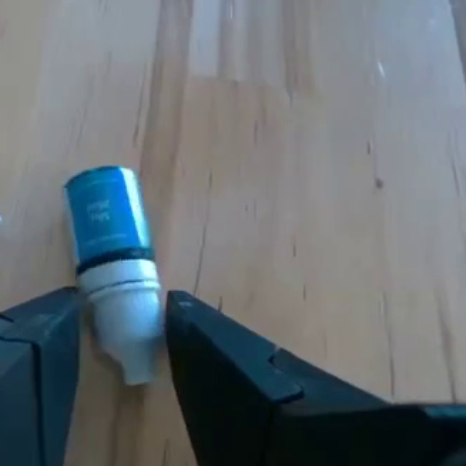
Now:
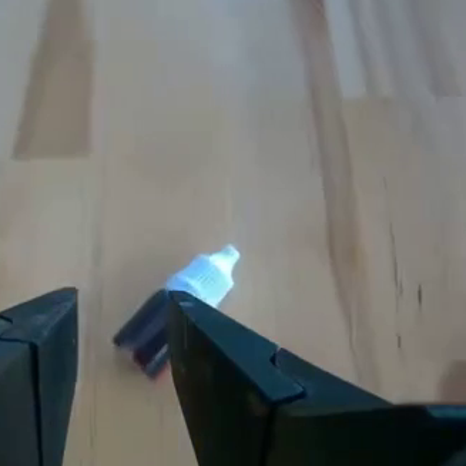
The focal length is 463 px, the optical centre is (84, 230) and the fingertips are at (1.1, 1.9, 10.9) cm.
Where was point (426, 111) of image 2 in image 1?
[277, 105]
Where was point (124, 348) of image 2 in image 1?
out of view
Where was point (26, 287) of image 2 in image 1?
out of view
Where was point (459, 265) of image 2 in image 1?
[271, 280]
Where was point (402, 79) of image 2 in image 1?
[258, 67]
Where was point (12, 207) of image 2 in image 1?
out of view
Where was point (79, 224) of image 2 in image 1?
out of view
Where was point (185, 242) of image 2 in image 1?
out of view
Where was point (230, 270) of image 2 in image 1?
out of view
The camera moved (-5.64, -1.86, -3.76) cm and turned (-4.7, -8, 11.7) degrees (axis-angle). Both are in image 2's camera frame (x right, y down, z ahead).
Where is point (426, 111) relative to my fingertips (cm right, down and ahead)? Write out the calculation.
Match in image 1: (277, 105)
Lens distortion: small
With the camera's turn undone = (277, 105) rotated by (4.7, 8, -11.7) degrees = (328, 5)
Shift in y = 5 - 111 = -106 px
Pixels from centre = 5 - 230 = -225 px
Depth = (focal length * move down - pixels from centre * move ahead) / shift = (463 * (-1.86) - (-225) * (-3.76)) / (-106) = (-861.18 - 846) / (-106) = -1707.18 / (-106) = 16.1 cm
Right of the camera ~ 12.1 cm
Down from the camera ~ -4.2 cm
From the fingertips = (right, down, depth) - fingertips = (12.1, -4.2, 16.1) - (1.1, 1.9, 10.9) = (11.0, -6.1, 5.2) cm
Between the fingers? no
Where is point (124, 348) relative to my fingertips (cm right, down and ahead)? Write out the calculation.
Match in image 1: out of view, so can't triangulate
Estimated depth ~ 14.4 cm
Right of the camera = (x - centre x) * depth / focal length = (124 - 84) * 14.4 / 463 = 1.2 cm
Down from the camera = (y - centre y) * depth / focal length = (348 - 230) * 14.4 / 463 = 3.7 cm
From the fingertips = (right, down, depth) - fingertips = (1.2, 3.7, 14.4) - (1.1, 1.9, 10.9) = (0.1, 1.8, 3.5) cm
Between the fingers? no
